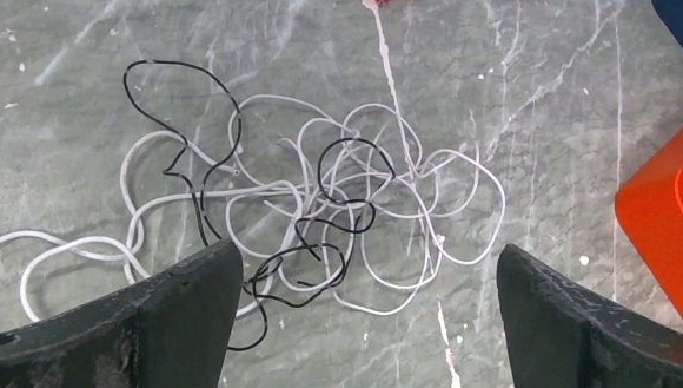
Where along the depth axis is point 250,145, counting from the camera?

about 28.8 centimeters

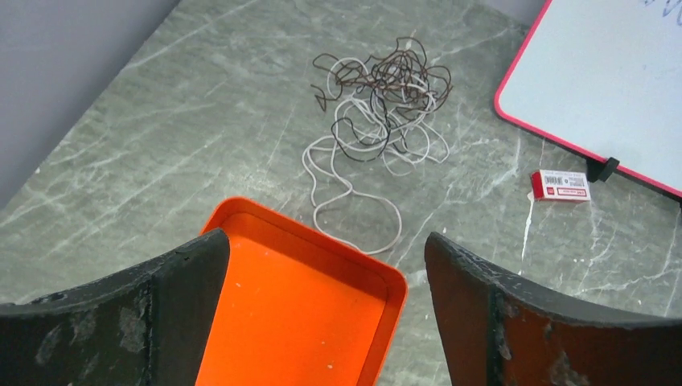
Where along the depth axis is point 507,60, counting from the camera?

about 50.4 centimeters

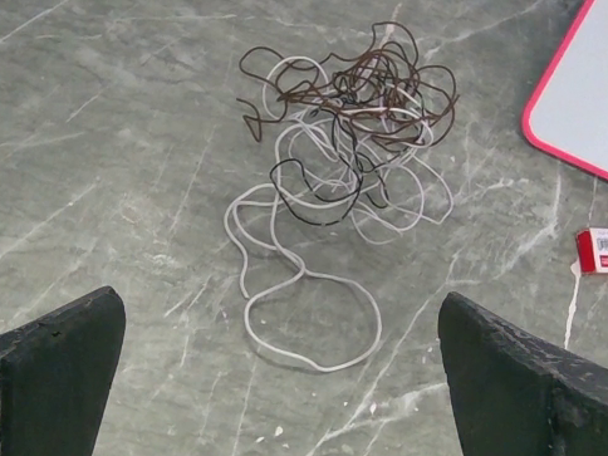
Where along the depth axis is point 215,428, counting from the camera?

about 34.1 centimeters

